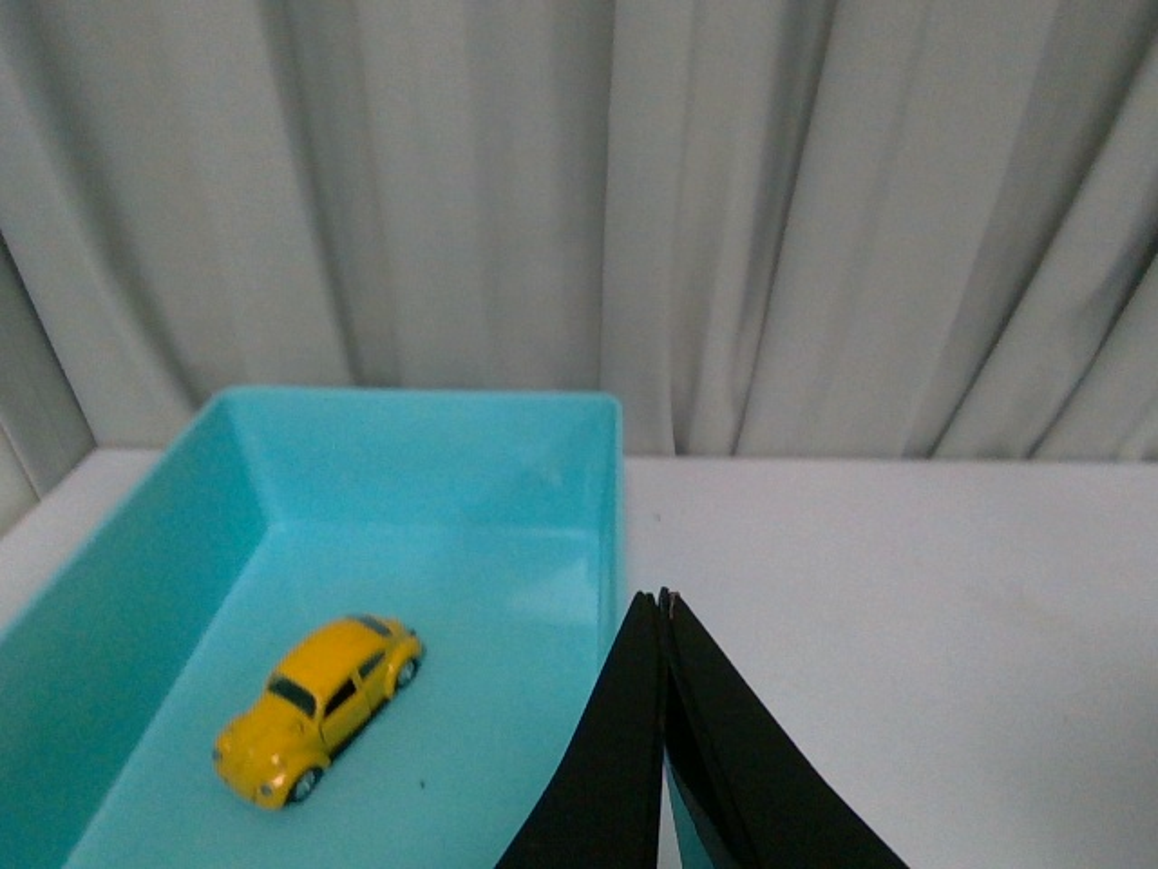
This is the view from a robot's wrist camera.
Operator: need width of the yellow beetle toy at pixel x=321, y=708
[centimetres] Round it.
Robot: Just about 5 cm.
Operator: Depth to the yellow beetle toy at pixel x=321, y=708, please. [centimetres] Round it.
Robot: It's about 31 cm away.
